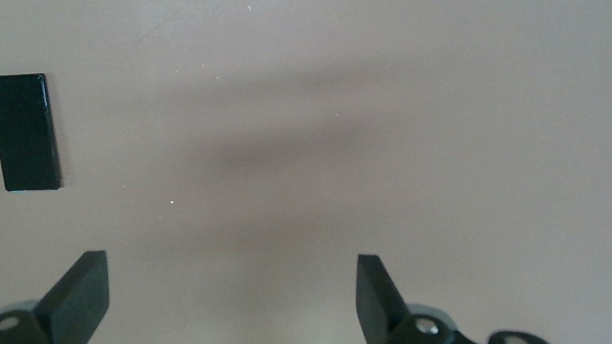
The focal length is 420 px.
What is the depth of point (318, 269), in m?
0.617
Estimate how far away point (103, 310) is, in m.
0.149
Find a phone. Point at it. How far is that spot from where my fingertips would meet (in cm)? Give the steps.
Where the fingertips would meet: pixel (237, 263), depth ~ 16.4 cm
Phone: pixel (20, 107), depth ~ 54.9 cm
Forward = object depth - fingertip depth = 54.9 - 16.4 = 38.5 cm
Right of the fingertips ~ -30.9 cm
Down from the fingertips ~ -6.3 cm
Distance = sqrt(forward**2 + right**2 + down**2) = sqrt(38.5**2 + (-30.9)**2 + (-6.3)**2) = 49.8 cm
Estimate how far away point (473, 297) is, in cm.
63.6
